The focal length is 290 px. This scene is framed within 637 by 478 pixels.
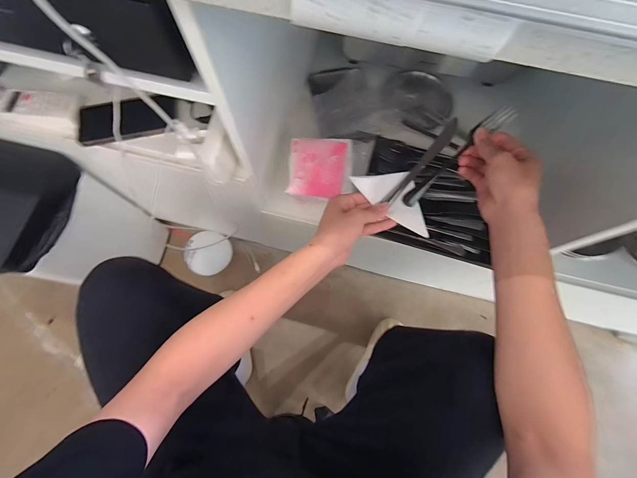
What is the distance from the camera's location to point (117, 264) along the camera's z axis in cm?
42.1

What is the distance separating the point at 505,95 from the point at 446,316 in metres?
0.613

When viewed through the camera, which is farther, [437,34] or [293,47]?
[293,47]

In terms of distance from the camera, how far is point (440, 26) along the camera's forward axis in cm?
17.0

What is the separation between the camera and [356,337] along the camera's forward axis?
888 mm

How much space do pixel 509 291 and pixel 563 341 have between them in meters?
0.068

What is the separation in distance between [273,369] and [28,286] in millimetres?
781

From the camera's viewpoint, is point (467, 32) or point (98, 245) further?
point (98, 245)

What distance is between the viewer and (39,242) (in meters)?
0.529

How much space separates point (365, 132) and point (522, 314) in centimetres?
43.5

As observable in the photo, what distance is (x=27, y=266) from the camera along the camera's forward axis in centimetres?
52.4

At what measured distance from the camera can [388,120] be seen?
621 mm

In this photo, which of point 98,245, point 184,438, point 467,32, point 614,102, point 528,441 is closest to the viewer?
point 467,32

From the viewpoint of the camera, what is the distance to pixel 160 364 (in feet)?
1.071

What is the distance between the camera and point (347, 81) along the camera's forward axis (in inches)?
27.16

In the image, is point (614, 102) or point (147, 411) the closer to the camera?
point (147, 411)

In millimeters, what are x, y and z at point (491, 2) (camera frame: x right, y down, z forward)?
(90, -123, 149)

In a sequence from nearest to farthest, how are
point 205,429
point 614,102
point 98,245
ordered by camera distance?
point 205,429 → point 614,102 → point 98,245

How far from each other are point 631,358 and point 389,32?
4.105 feet

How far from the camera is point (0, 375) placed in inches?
32.35

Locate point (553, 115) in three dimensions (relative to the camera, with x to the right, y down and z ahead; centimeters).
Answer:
(46.5, -24.5, 56.9)

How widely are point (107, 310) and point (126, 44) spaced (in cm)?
34.1

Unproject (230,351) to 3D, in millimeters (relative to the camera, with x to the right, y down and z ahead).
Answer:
(-109, 139, 355)
